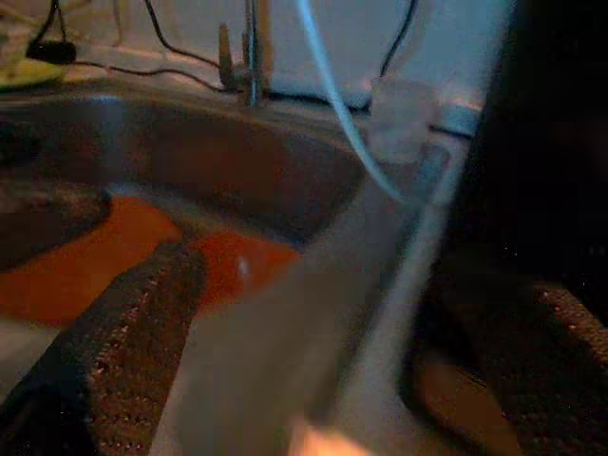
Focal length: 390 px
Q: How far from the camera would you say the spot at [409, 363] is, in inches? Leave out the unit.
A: 6.8
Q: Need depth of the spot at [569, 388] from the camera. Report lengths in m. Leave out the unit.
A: 0.063
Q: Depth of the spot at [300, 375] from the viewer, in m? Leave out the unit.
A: 0.163
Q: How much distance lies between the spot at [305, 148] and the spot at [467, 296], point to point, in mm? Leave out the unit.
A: 375
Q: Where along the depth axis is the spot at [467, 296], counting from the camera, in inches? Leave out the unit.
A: 3.5
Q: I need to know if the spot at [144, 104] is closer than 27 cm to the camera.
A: no
